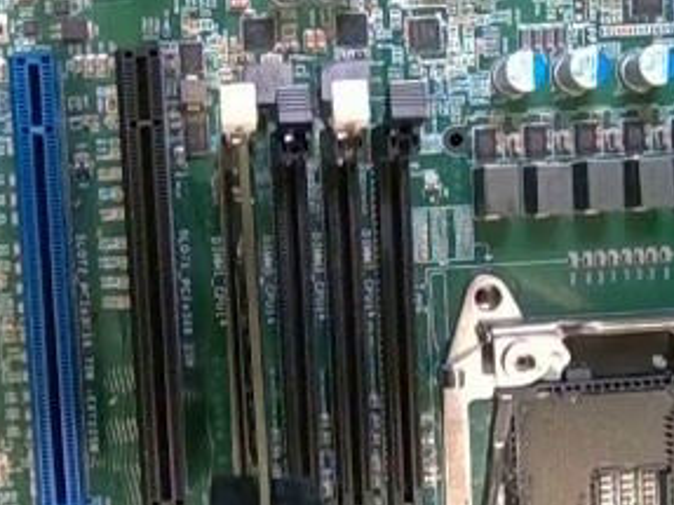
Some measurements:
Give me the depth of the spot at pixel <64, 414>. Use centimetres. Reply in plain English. The camera is separated from the spot at pixel <64, 414> by 17.6cm.
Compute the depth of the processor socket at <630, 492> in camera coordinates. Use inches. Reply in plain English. Seen from the camera, the processor socket at <630, 492> lies at a depth of 8.0in.
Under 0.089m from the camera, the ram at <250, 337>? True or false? False
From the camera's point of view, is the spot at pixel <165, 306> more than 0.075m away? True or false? True
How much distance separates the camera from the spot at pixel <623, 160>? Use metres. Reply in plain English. Looking through the camera, the spot at pixel <623, 160> is about 0.195m away.
